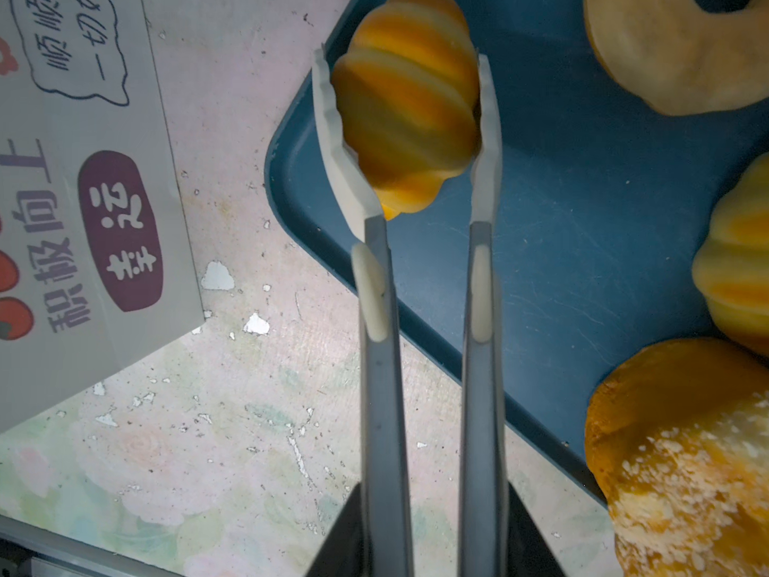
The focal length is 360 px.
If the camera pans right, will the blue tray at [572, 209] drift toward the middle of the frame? yes
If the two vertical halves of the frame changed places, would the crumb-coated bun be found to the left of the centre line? yes
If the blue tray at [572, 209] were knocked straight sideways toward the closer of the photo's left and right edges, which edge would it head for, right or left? right
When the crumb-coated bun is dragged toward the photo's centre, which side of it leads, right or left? left
